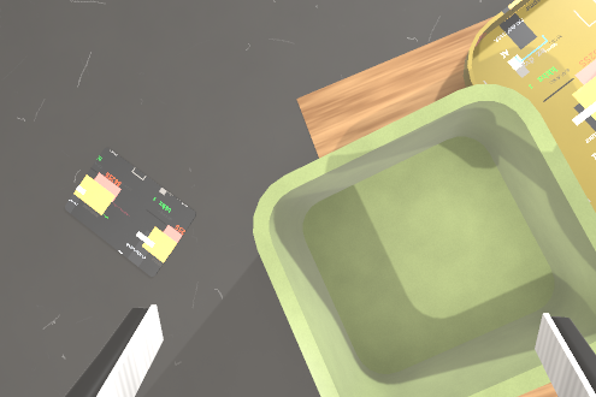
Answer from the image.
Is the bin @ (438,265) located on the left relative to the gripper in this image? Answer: nope
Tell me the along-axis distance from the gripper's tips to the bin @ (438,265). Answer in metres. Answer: Still 0.149 m.
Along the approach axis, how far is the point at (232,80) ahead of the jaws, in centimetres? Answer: 22.7 cm ahead.
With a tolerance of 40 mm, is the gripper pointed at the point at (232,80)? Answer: nope
